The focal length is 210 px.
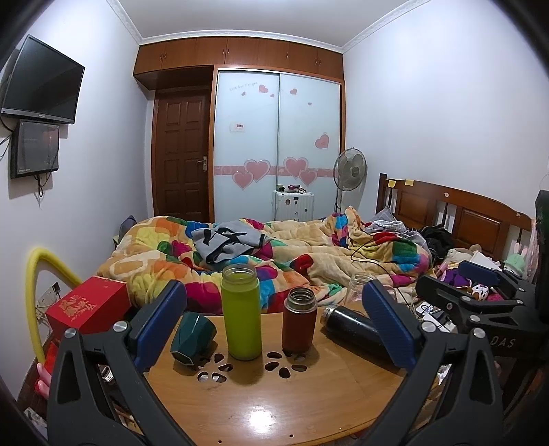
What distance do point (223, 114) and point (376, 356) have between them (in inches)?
93.70

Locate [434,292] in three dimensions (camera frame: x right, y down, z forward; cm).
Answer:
(11.9, 5.2, 11.8)

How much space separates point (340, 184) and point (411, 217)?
2.535 feet

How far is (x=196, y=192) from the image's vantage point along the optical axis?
2768mm

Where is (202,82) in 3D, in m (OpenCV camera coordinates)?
(-0.961, -1.854, 2.231)

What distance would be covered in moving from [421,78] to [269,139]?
1689 millimetres

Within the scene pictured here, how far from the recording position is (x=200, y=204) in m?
2.816

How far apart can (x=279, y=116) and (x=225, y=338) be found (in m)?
2.285

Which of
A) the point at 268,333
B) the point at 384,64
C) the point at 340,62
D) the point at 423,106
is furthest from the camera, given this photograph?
the point at 340,62

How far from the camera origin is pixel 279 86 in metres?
2.065

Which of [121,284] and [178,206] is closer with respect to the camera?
[121,284]

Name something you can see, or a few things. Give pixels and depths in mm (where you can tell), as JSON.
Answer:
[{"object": "colourful quilt", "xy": [275, 254], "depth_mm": 949}, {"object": "lime green bottle", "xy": [241, 312], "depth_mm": 304}, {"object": "red box", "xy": [88, 304]}, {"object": "yellow tube", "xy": [31, 291]}, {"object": "brown-red flask", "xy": [299, 321], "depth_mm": 334}, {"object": "black flask", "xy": [353, 331], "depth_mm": 353}]

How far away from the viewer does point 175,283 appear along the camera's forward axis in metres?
0.107

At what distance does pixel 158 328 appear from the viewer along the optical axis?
0.080 meters

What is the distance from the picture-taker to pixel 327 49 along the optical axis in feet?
6.477

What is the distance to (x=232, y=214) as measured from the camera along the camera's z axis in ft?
7.773

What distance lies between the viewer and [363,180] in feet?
6.835

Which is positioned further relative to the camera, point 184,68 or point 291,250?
point 184,68
